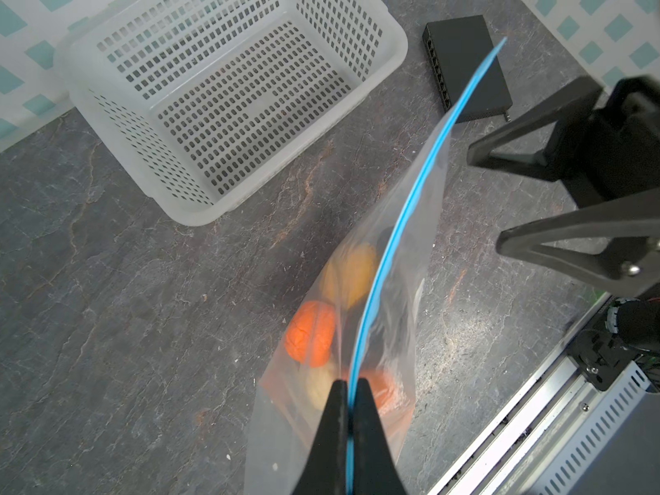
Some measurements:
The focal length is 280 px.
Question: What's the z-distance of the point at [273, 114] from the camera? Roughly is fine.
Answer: 42 cm

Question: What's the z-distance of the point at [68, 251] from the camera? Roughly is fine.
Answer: 40 cm

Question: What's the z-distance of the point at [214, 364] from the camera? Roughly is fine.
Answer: 38 cm

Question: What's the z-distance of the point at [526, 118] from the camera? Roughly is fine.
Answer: 17 cm

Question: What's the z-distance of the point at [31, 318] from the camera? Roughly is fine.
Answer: 39 cm

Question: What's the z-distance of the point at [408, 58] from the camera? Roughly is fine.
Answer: 45 cm

